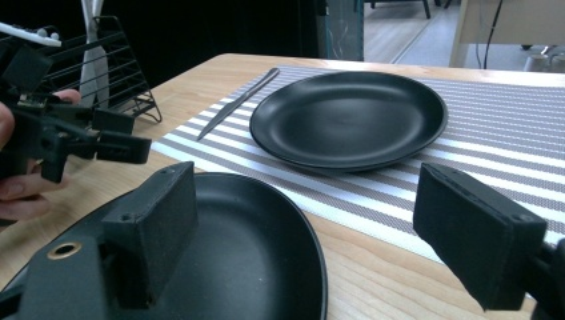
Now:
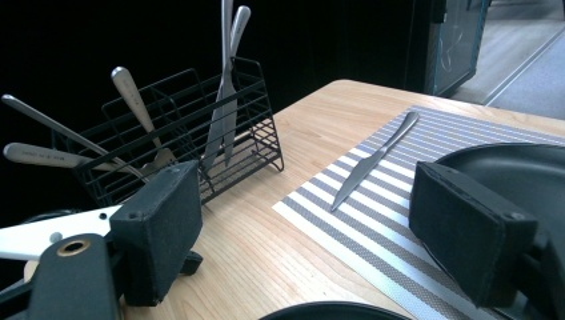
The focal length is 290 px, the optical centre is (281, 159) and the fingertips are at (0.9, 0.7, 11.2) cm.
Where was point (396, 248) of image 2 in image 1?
[244, 153]
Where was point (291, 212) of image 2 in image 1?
[163, 147]
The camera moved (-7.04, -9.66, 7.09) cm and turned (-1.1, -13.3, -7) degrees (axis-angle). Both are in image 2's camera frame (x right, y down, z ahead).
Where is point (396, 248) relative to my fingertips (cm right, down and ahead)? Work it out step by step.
Same point in image 1: (244, 153)
Lens distortion: small
Corrected for the turn = (244, 153) rotated by (1.1, 13.3, 7) degrees = (313, 147)
Shift in y = 147 − 248 = -101 px
Pixels from centre = 147 − 159 = -12 px
Depth = (focal length × move down − pixels from centre × move ahead) / shift = (290 × (-9.66) − (-12) × 7.09) / (-101) = (-2801.4 − (-85.08)) / (-101) = -2716.32 / (-101) = 26.9 cm
Right of the camera = (x − centre x) × depth / focal length = (396 − 281) × 26.9 / 290 = 10.7 cm
Down from the camera = (y − centre y) × depth / focal length = (248 − 159) × 26.9 / 290 = 8.3 cm
Offset = (right, down, depth) − fingertips = (10.7, 8.3, 26.9) − (0.9, 0.7, 11.2) = (9.8, 7.6, 15.7) cm
Between the fingers? no
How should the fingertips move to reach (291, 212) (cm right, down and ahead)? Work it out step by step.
Same point in image 1: (163, 147)
Lens distortion: small
Corrected for the turn = (163, 147) rotated by (1.1, 13.3, 7) degrees = (238, 133)
Shift in y = 133 − 212 = -79 px
Pixels from centre = 133 − 159 = -26 px
Depth = (focal length × move down − pixels from centre × move ahead) / shift = (290 × (-9.66) − (-26) × 7.09) / (-79) = (-2801.4 − (-184.34)) / (-79) = -2617.06 / (-79) = 33.1 cm
Right of the camera = (x − centre x) × depth / focal length = (291 − 281) × 33.1 / 290 = 1.1 cm
Down from the camera = (y − centre y) × depth / focal length = (212 − 159) × 33.1 / 290 = 6.0 cm
Offset = (right, down, depth) − fingertips = (1.1, 6.0, 33.1) − (0.9, 0.7, 11.2) = (0.2, 5.3, 21.9) cm
Between the fingers? no
